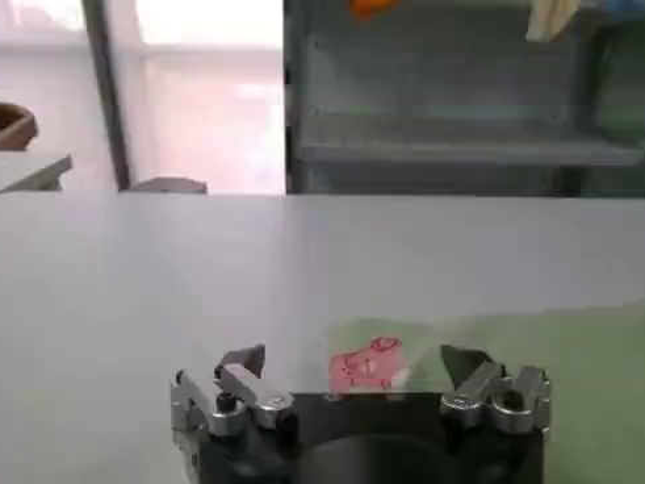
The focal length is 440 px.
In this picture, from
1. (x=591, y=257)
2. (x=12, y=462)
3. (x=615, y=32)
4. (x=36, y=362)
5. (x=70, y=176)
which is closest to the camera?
(x=12, y=462)

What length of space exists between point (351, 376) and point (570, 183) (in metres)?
1.471

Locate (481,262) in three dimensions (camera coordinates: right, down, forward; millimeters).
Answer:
(153, 20, 414)

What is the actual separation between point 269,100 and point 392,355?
141.3 centimetres

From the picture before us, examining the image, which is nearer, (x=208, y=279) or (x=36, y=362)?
(x=36, y=362)

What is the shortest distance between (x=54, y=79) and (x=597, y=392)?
1878mm

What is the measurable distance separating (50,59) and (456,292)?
1.751 metres

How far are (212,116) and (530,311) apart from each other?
1475mm

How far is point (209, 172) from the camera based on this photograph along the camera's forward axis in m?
1.690

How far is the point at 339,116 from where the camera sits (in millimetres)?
1368

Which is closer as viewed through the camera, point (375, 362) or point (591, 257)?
point (375, 362)

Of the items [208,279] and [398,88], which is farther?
[398,88]

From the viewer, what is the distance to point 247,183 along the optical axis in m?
1.693

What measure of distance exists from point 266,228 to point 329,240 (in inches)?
2.93

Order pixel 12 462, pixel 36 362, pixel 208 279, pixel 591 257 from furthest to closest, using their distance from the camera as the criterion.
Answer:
pixel 591 257 → pixel 208 279 → pixel 36 362 → pixel 12 462

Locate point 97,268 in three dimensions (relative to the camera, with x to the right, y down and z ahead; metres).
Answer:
(-0.201, 0.024, 0.390)

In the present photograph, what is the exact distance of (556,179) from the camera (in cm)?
146.8

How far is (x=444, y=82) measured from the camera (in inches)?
53.62

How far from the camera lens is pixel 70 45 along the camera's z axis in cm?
153.5

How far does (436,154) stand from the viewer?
3.554 ft

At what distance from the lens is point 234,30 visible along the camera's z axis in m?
1.469

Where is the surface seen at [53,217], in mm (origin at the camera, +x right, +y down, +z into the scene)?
(-305, -28, 493)

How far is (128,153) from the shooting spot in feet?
5.527
